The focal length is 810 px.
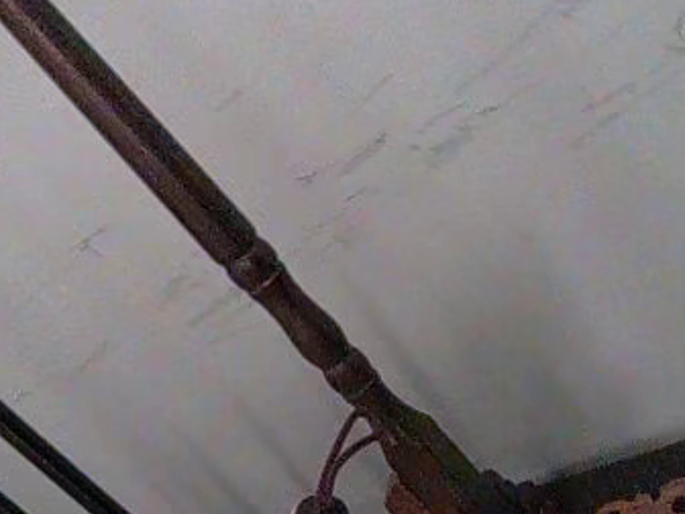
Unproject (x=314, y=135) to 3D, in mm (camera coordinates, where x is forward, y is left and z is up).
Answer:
(310, 11, 45)

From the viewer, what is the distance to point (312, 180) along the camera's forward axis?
0.321m

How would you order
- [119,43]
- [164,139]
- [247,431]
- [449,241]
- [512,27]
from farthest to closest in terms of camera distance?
[247,431], [449,241], [119,43], [512,27], [164,139]

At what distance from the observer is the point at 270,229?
0.338 meters

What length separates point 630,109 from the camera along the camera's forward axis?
28.4cm

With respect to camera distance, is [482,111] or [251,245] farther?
[482,111]

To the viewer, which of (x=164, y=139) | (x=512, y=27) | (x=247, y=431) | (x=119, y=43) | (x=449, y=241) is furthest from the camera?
(x=247, y=431)

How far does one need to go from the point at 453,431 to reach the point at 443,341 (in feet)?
0.181

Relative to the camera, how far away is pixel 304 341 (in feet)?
0.697

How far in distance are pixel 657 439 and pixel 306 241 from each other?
178 millimetres

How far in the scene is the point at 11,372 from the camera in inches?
16.80

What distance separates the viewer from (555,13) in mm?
272

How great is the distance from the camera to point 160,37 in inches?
11.82

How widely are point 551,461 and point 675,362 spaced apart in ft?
0.260

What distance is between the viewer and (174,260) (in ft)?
1.178

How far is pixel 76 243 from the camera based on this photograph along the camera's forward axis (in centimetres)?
36.4

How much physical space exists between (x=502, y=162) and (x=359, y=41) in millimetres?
67

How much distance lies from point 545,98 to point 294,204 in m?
0.103

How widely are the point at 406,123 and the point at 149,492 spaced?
0.284m

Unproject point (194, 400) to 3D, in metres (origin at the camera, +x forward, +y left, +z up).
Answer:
(0.410, 0.077, -0.075)

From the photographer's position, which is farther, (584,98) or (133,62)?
(133,62)

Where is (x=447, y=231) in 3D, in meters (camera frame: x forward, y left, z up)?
(0.323, -0.040, 0.009)

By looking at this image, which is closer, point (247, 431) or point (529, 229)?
point (529, 229)
